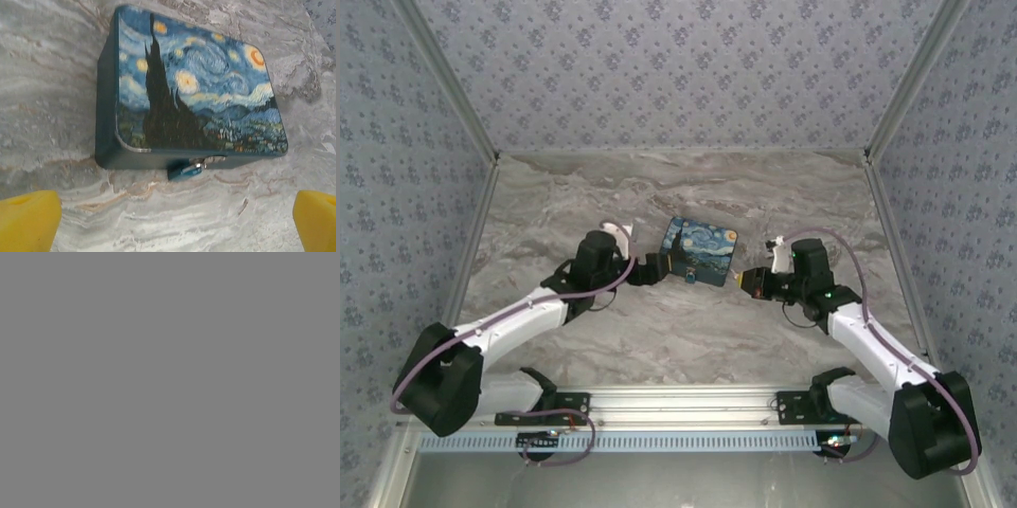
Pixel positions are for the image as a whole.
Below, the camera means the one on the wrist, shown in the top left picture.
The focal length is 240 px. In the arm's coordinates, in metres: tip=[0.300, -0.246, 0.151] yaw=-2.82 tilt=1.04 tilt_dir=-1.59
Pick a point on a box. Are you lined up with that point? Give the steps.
Box: at (188, 83)
Going straight down, the gripper lands at: (97, 225)
Gap right in the picture ~ 0.041 m
Gap up in the picture ~ 0.105 m
Picture right, in the arm's axes = (cos(yaw), sin(yaw)) = (cos(-2.82), sin(-2.82)) = (-0.949, -0.316)
Picture up, in the arm's axes = (-sin(yaw), cos(yaw)) = (0.316, -0.949)
Move = gap right * picture right + gap up * picture up = 0.041 * (-0.949, -0.316) + 0.105 * (0.316, -0.949) = (-0.006, -0.113) m
New position = tip + move = (0.300, -0.246) + (-0.006, -0.113) = (0.294, -0.359) m
Length of the move = sqrt((-0.006)**2 + (-0.113)**2) = 0.113 m
Lined up (within 0.02 m)? 0.113 >= 0.02, so no
